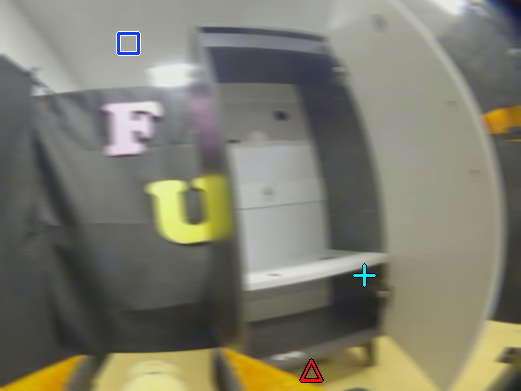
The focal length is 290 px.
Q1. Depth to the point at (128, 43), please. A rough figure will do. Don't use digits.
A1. Two hundred twenty-two centimetres

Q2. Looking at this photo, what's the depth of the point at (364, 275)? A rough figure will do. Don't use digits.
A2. Sixty-nine centimetres

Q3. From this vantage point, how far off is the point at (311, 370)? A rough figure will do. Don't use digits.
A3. Sixty-four centimetres

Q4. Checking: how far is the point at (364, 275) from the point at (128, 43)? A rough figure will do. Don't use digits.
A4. Two hundred eighty-eight centimetres

